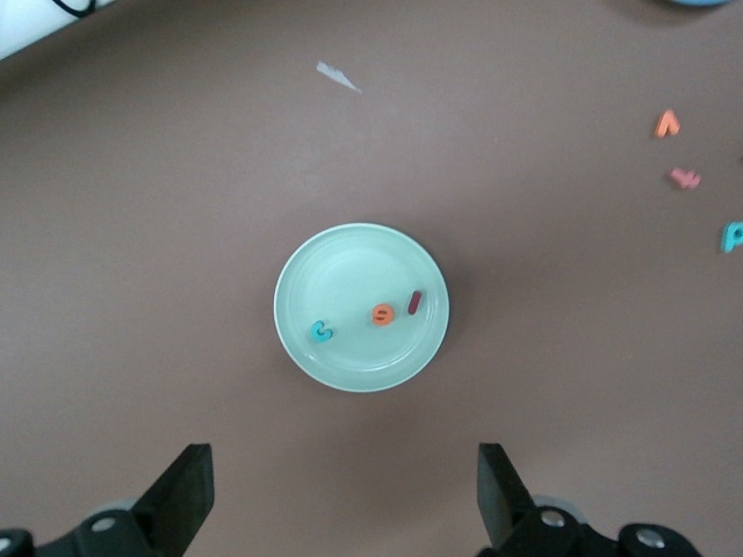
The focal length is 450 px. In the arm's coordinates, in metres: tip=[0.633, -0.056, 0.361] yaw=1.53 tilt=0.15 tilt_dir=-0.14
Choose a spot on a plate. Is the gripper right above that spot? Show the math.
Plate: pixel (354, 267)
Going straight down, the gripper lands at: (370, 262)
Offset right in the picture ≈ -0.019 m
Offset up in the picture ≈ -0.005 m
Picture right, in the arm's axes = (cos(yaw), sin(yaw)) = (cos(1.53), sin(1.53)) = (0.041, 0.999)
Picture up, in the arm's axes = (-sin(yaw), cos(yaw)) = (-0.999, 0.041)
Move = offset right × picture right + offset up × picture up = -0.019 × (0.041, 0.999) + (-0.005) × (-0.999, 0.041) = (0.004, -0.019) m
New position = tip + move = (0.633, -0.056) + (0.004, -0.019) = (0.637, -0.075) m
Distance to move = √(0.004² + (-0.019)²) = 0.019 m
Lined up (within 0.02 m)? 0.019 < 0.02, so yes
